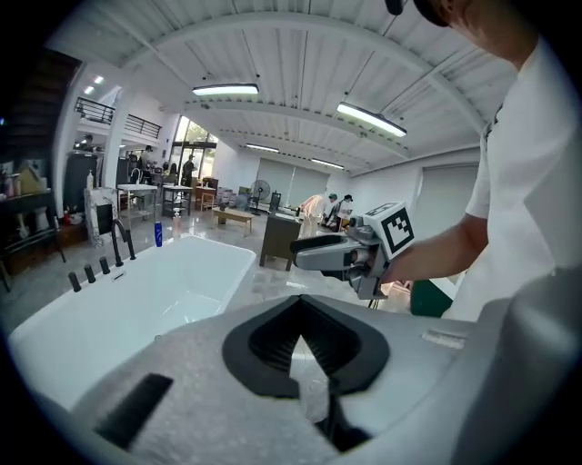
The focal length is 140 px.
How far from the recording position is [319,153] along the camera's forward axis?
447.9 cm

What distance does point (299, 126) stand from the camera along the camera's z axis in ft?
10.12

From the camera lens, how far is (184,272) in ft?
3.27

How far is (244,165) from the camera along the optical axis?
4.92 metres

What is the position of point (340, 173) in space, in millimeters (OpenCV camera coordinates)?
(1825, -2349, 5166)

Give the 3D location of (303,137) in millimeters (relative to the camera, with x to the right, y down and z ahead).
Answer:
(243, -2870, 3735)

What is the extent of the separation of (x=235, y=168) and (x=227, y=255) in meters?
5.00

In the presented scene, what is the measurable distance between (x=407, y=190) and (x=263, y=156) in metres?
4.92

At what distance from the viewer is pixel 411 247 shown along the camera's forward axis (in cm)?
20.7

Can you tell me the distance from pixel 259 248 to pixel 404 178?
12.955 ft

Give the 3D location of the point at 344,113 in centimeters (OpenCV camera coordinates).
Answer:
(95.1, -228.8, 211.5)

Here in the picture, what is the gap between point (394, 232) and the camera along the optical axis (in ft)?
0.58

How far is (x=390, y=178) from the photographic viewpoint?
11.312ft

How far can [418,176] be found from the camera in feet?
8.07

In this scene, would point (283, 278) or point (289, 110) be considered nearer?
point (283, 278)

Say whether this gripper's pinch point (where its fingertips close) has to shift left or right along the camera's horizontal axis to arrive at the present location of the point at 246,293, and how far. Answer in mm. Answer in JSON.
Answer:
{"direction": "left", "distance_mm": 398}

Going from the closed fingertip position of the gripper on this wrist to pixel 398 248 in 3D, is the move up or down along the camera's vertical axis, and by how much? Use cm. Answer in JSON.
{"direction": "up", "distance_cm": 2.7}

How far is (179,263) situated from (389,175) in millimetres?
4969

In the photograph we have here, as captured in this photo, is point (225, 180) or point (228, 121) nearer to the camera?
point (228, 121)

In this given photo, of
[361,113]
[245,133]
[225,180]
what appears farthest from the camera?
[225,180]

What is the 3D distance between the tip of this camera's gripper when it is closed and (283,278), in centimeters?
189.7

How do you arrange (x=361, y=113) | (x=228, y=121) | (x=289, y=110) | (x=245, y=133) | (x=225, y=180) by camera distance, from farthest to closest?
(x=225, y=180)
(x=245, y=133)
(x=228, y=121)
(x=289, y=110)
(x=361, y=113)

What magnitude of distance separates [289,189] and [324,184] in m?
1.36

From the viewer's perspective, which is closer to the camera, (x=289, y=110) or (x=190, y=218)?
(x=289, y=110)

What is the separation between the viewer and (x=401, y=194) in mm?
2953

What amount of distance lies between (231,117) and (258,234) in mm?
3372

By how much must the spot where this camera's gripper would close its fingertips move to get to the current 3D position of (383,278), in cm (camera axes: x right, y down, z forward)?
(15.1, 3.2, 10.6)
